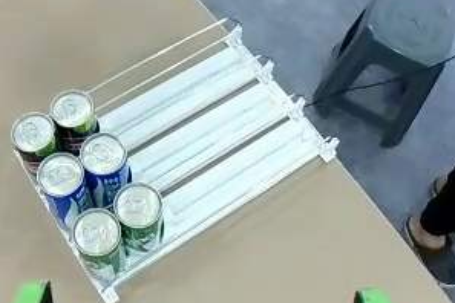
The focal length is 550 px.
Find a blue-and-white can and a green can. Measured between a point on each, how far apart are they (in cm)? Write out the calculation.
Blue-and-white can: pixel (60, 173), depth ≈ 58.7 cm
Green can: pixel (138, 204), depth ≈ 58.1 cm
Offset in the image plane ≈ 9.2 cm
Depth offset = 58.7 - 58.1 = 0.6 cm
Distance = sqrt(offset in the image plane^2 + depth offset^2) = sqrt(9.2^2 + 0.6^2) = 9.2 cm
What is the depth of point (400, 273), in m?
0.703
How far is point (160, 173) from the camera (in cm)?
74.1
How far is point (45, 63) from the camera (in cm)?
81.1
